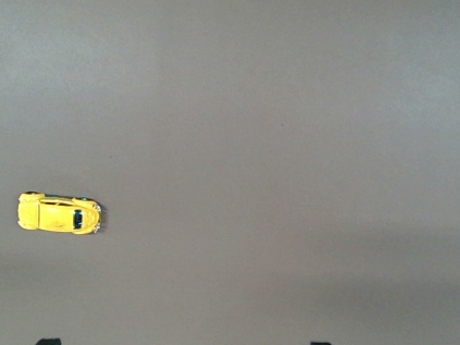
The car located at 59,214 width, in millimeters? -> ~46 millimeters
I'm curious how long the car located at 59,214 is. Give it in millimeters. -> ~107 millimeters
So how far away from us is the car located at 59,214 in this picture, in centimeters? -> ~53 centimeters
